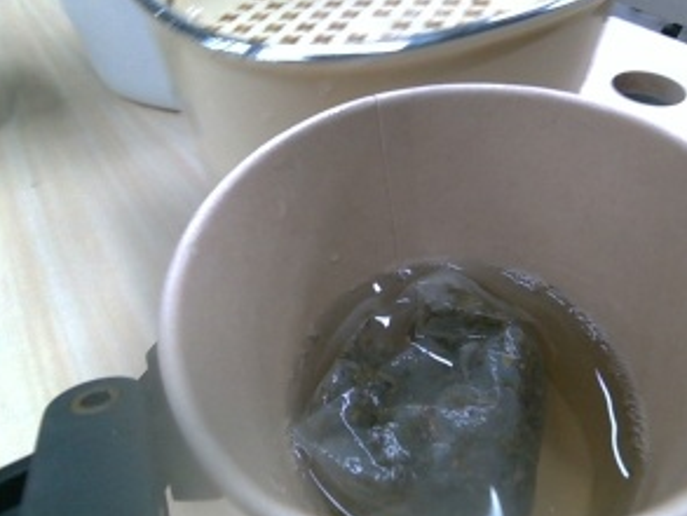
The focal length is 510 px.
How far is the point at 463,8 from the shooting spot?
18.7cm

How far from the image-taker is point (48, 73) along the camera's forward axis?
0.401 metres

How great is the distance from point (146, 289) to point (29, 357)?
0.051 metres

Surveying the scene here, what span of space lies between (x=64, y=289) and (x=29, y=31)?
1.071 ft

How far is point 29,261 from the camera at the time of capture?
261mm

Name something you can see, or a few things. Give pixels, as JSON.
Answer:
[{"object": "soaked dark tea bag", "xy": [420, 388]}, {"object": "cup", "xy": [559, 198]}]

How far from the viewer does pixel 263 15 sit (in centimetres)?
19.4

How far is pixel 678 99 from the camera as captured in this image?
317mm

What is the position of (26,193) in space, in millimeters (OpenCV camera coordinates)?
(-173, -36, 300)

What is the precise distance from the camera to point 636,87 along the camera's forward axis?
0.334m

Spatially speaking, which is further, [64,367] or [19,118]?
[19,118]

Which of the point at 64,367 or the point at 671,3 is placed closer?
the point at 64,367

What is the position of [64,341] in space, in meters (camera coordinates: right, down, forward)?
(-0.115, 0.035, 0.226)

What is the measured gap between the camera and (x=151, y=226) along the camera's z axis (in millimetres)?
272

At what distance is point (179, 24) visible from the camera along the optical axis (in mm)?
125

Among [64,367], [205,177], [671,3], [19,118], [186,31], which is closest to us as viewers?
[186,31]

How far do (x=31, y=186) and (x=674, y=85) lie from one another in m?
0.411

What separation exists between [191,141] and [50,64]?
17.4 cm
